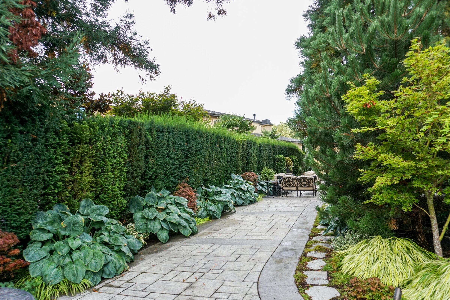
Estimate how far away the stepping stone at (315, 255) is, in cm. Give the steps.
Edge pixels: (307, 253), (325, 255)
True size: about 29.0 cm
Size in pixels = sqrt((325 - 307)^2 + (255 - 253)^2) = 18 px
Focal length: about 280 px
Distance = focal length * true size / size in pixels = 280 * 29.0 / 18 = 451.1 cm
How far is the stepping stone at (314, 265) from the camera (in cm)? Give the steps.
Edge pixels: (307, 264), (325, 264)
True size: about 26.0 cm
Size in pixels = 325 - 307 = 18 px
Distance = focal length * true size / size in pixels = 280 * 26.0 / 18 = 404.4 cm
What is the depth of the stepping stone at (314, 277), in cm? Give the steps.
Edge pixels: (305, 280), (328, 280)
True size: about 28.3 cm
Size in pixels = 328 - 305 = 23 px
Distance = focal length * true size / size in pixels = 280 * 28.3 / 23 = 344.5 cm
